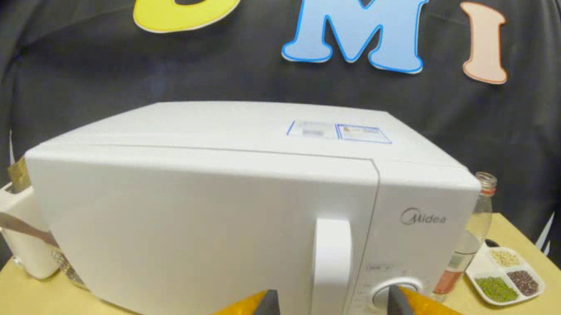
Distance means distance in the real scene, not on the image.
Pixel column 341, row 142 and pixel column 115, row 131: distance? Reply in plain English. My estimate is 23.5cm.
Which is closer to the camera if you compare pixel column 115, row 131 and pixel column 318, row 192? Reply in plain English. Pixel column 318, row 192.
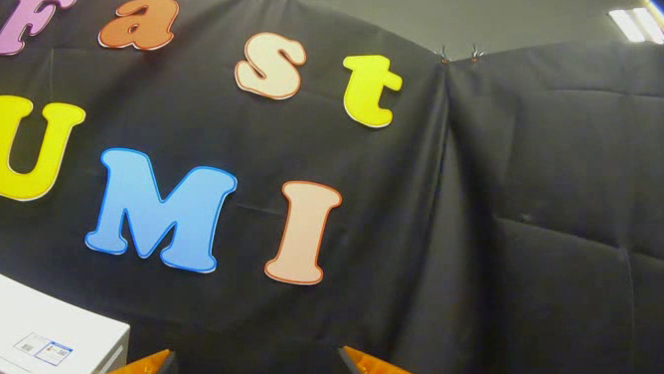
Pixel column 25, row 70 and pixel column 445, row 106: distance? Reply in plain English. My estimate is 130.5cm.
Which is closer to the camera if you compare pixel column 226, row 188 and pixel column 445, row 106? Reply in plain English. Pixel column 226, row 188.
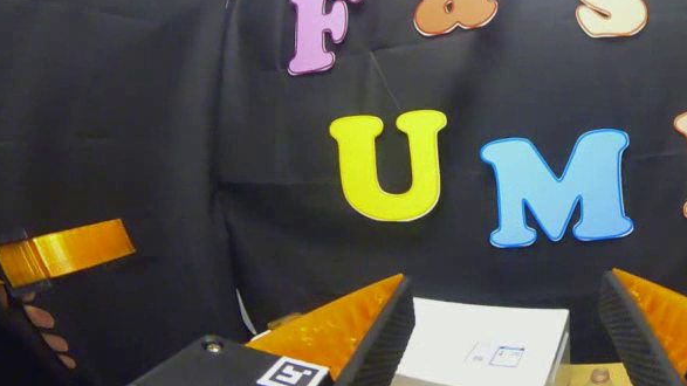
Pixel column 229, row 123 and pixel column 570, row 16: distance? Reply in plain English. My estimate is 101.8cm.
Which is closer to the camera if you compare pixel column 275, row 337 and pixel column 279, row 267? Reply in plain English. Pixel column 275, row 337.
